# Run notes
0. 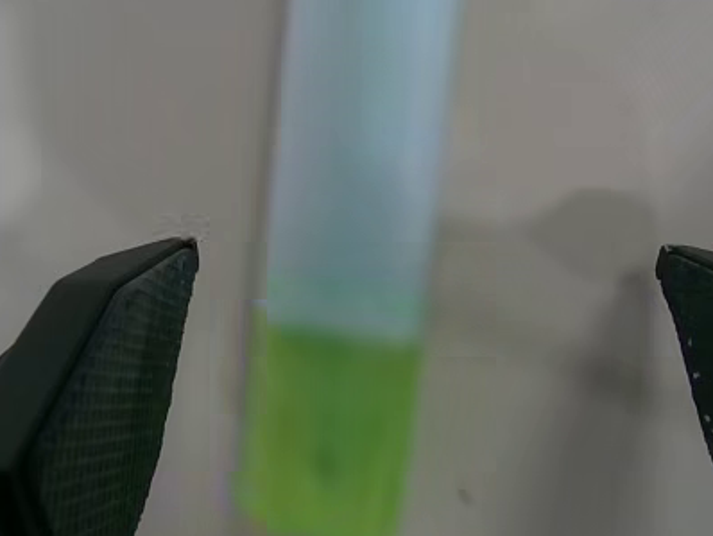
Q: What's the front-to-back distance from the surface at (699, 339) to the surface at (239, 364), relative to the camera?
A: About 2.1 cm further away.
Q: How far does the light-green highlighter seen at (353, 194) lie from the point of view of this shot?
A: Estimated at 10.0 cm.
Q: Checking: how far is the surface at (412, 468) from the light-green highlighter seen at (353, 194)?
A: Close to 4.3 cm.
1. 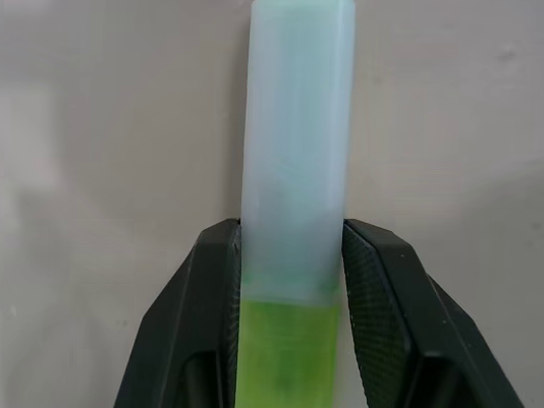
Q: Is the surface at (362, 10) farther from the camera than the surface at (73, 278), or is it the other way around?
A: Farther: the surface at (73, 278)
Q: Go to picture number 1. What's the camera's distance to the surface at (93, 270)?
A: Maybe 12.2 cm.
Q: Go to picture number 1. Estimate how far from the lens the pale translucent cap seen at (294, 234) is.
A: 9.3 cm from the camera.
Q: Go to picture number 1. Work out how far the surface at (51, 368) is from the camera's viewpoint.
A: Looks like 13.0 cm.
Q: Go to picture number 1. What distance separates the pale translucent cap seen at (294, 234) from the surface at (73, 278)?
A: 7.6 cm
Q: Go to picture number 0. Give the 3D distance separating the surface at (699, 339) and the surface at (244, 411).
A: Approximately 6.5 cm.
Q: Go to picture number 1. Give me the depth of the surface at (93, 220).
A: About 11.9 cm from the camera.
